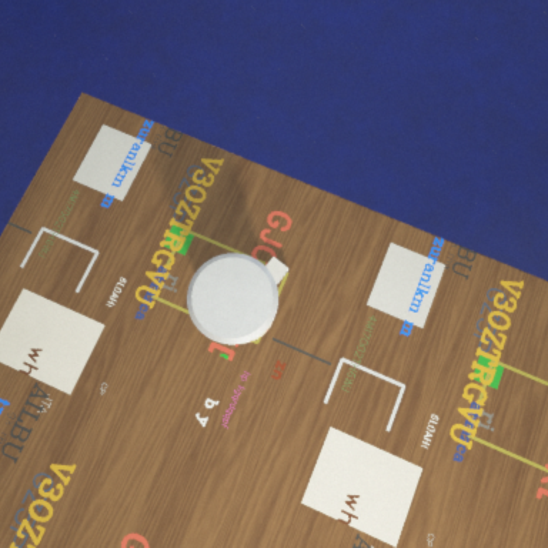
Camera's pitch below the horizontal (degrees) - 80 deg
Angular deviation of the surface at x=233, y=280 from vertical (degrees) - 90 deg
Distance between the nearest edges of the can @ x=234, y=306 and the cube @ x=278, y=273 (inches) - 0.3 inches
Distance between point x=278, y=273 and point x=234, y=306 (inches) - 4.6 inches
